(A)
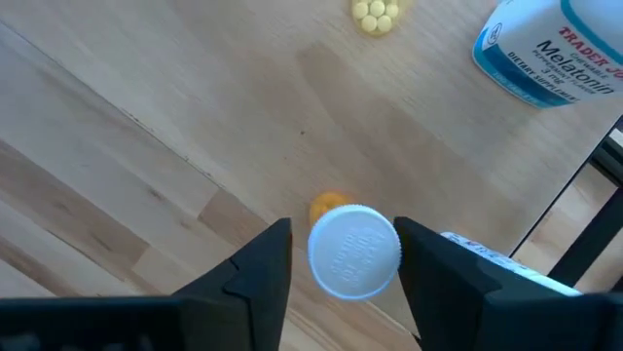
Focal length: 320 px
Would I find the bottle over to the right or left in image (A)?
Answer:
right
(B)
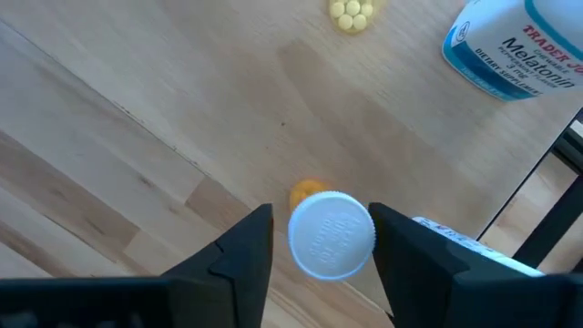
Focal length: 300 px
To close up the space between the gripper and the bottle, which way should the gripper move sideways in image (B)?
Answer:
right
